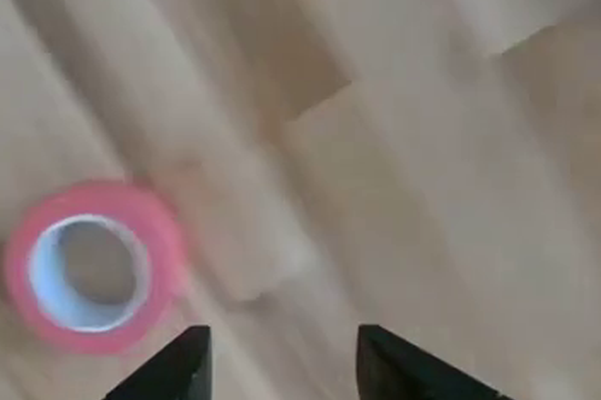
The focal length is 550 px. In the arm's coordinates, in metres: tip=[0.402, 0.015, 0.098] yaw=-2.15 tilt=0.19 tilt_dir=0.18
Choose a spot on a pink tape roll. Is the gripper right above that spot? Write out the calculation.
Pink tape roll: at (89, 327)
Where the gripper would land: (301, 237)
Error right in the picture: about -0.076 m
Error up in the picture: about -0.030 m
Picture right, in the arm's axes = (cos(yaw), sin(yaw)) = (cos(-2.15), sin(-2.15)) = (-0.547, -0.837)
Picture up, in the arm's axes = (-sin(yaw), cos(yaw)) = (0.837, -0.547)
Move = error right * picture right + error up * picture up = -0.076 * (-0.547, -0.837) + (-0.030) * (0.837, -0.547) = (0.016, 0.080) m
New position = tip + move = (0.402, 0.015) + (0.016, 0.080) = (0.418, 0.095) m
Distance to move = sqrt(0.016^2 + 0.080^2) = 0.082 m
Lined up (within 0.02 m)? 0.082 >= 0.02, so no
